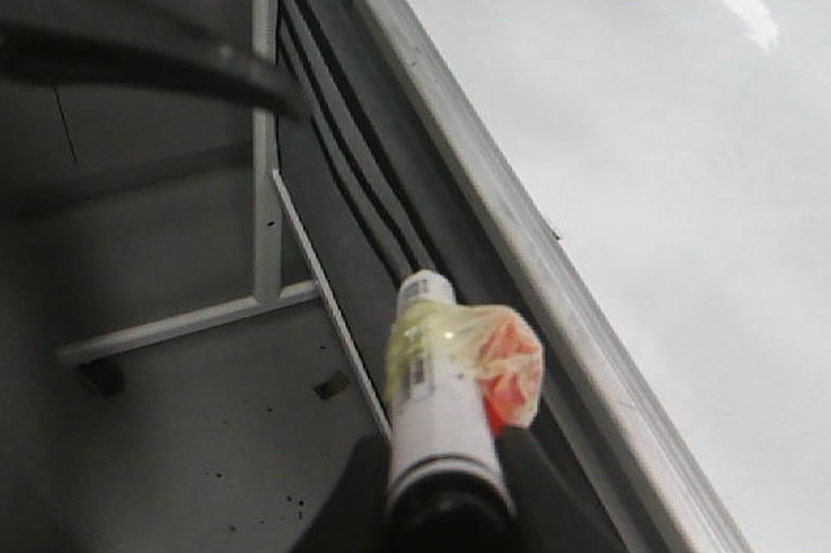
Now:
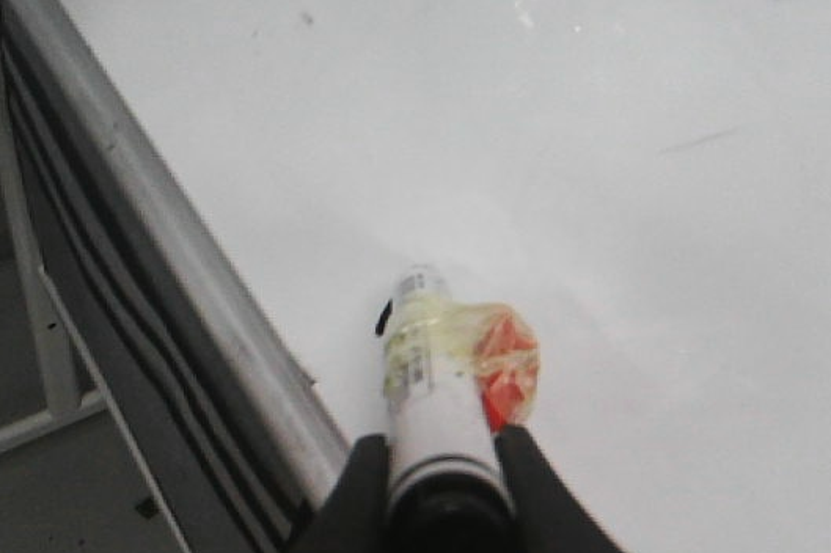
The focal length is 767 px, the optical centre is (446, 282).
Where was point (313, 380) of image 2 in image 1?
[558, 237]
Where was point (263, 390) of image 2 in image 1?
[518, 241]
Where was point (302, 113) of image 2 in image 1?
[568, 44]
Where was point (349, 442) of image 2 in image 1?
[580, 280]
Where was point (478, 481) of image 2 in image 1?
on the gripper
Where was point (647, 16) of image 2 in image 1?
out of view
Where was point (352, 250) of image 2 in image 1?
[596, 145]
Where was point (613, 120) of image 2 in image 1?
[812, 58]
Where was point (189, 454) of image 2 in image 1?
hidden
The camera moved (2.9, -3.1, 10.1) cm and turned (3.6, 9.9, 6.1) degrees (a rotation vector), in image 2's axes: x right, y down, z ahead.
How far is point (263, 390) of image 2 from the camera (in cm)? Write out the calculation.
In image 1: (518, 241)
Lens distortion: small
Corrected for the turn = (518, 241) rotated by (-3.6, -9.9, -6.1) degrees = (383, 289)
Shift in x = 383 - 263 = 120 px
Pixels from centre = 383 - 446 = -63 px
Depth = (focal length · move right - pixels from centre · move ahead) / shift = (767 · 2.9 - (-63) · 10.1) / 120 = (2224.3 - (-636.3)) / 120 = 2860.6 / 120 = 23.8 cm
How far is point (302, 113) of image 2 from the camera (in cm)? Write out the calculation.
In image 1: (568, 44)
Lens distortion: small
Corrected for the turn = (568, 44) rotated by (-3.6, -9.9, -6.1) degrees = (411, 94)
Shift in x = 411 - 302 = 109 px
Pixels from centre = 411 - 446 = -35 px
Depth = (focal length · move right - pixels from centre · move ahead) / shift = (767 · 2.9 - (-35) · 10.1) / 109 = (2224.3 - (-353.5)) / 109 = 2577.8 / 109 = 23.6 cm
